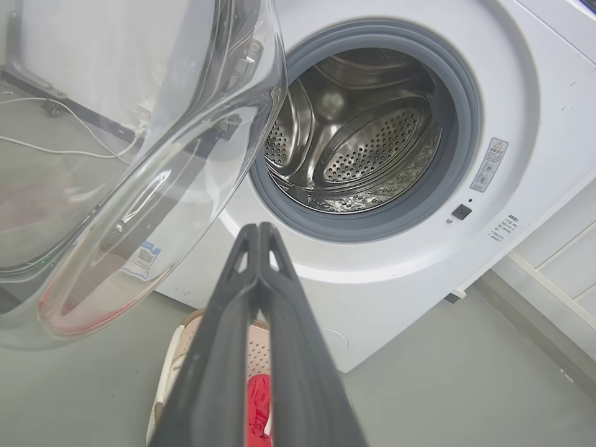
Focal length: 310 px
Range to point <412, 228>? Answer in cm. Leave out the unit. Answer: 55.3
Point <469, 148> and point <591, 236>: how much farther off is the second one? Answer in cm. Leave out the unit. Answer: 104.8
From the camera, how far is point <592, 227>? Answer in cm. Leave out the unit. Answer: 152.5
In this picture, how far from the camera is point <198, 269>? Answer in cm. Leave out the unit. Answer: 58.6
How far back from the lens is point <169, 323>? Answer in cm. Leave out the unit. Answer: 61.4
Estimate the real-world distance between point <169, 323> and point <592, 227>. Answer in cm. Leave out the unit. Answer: 189.2
